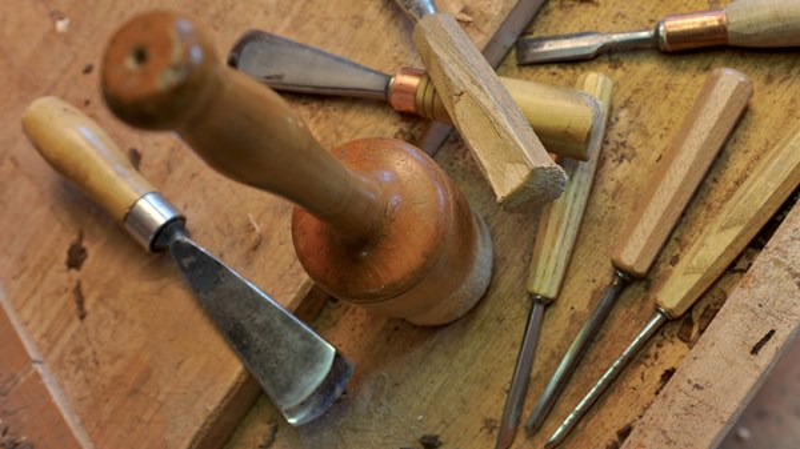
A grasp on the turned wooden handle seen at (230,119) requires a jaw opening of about 36 mm.
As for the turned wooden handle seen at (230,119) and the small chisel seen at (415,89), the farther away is the small chisel.
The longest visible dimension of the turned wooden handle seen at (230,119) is 131 mm.
